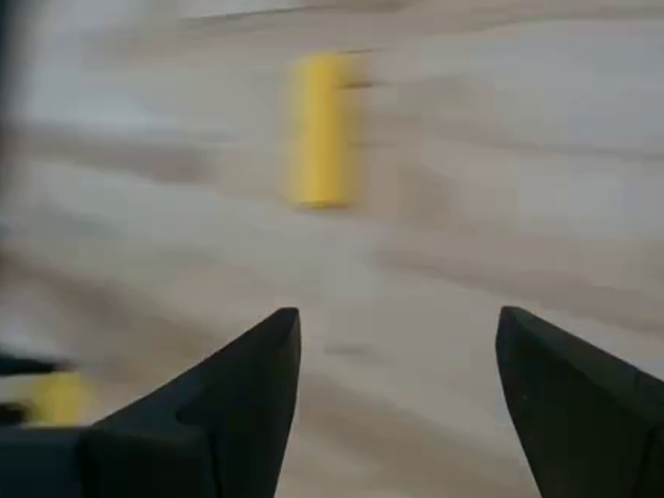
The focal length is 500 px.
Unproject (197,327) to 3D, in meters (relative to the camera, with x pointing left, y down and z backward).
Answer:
(0.097, 0.057, -0.365)

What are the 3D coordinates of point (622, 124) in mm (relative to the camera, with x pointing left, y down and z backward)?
(-127, -54, -209)

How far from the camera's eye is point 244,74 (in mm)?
357

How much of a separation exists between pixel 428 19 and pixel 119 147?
0.30 meters

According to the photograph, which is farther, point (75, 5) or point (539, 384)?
point (75, 5)

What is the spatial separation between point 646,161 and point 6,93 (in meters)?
0.67

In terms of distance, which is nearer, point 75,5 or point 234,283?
point 234,283

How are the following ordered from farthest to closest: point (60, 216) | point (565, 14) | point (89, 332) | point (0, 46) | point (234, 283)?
point (0, 46), point (60, 216), point (89, 332), point (234, 283), point (565, 14)

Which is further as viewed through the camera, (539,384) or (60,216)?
(60,216)

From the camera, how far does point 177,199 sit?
1.283 feet

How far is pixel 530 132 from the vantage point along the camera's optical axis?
0.23m

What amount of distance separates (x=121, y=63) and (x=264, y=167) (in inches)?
8.68

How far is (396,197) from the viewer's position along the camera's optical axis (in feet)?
0.90

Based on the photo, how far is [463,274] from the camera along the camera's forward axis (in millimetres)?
247

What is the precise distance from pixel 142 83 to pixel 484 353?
36.4cm

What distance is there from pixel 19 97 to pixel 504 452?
2.059 feet

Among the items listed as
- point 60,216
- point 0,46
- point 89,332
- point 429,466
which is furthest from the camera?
point 0,46

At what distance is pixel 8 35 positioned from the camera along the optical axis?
60.1cm

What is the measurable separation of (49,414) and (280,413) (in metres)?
0.41

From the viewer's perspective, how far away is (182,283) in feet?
1.24

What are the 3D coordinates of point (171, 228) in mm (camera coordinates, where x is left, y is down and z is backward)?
(125, -16, -393)

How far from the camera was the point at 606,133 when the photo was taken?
21.2 centimetres

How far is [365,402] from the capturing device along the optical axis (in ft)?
0.91
